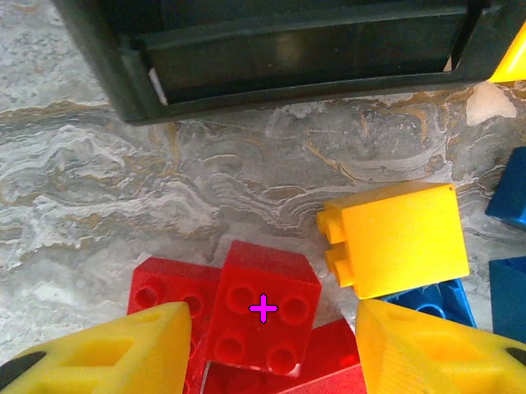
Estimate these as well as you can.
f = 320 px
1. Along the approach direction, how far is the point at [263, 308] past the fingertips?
Close to 0.005 metres.
